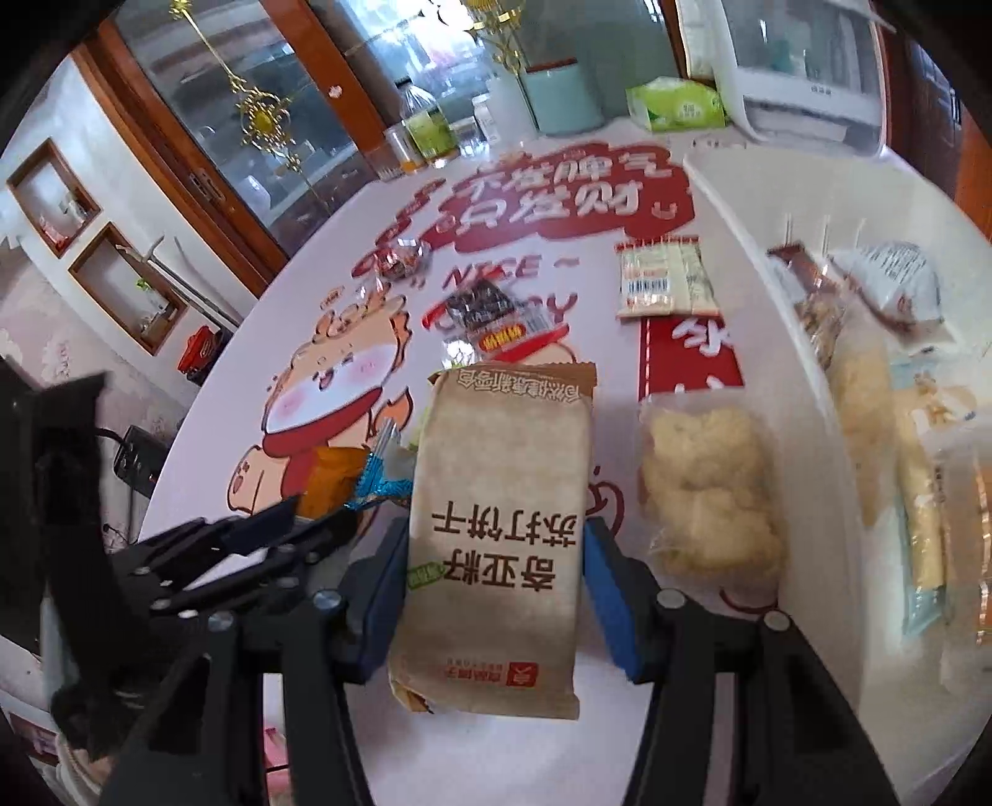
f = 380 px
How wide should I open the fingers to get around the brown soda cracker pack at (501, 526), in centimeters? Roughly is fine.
around 5 centimeters
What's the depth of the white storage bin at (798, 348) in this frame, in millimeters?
around 89 millimeters
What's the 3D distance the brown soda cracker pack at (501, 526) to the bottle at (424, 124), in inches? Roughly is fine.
around 28 inches
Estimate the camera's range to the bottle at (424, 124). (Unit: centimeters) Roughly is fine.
around 52 centimeters
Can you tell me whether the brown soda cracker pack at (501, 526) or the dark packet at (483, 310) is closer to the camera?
the brown soda cracker pack
